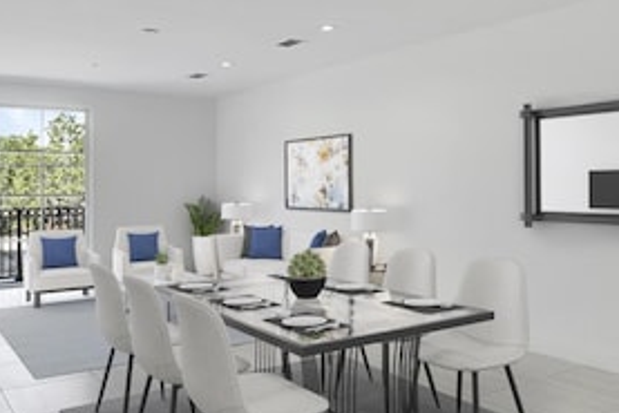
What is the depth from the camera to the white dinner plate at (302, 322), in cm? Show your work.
Opposite edges: (279, 323), (331, 321)
Real size parallel to the image plane ≈ 23.3 cm
Apparent size = √((331 - 279)² + (323 - 321)²) = 52 px
Focal length ≈ 620 px
Depth = focal length × real size / apparent size = 620 × 23.3 / 52 = 277.8 cm
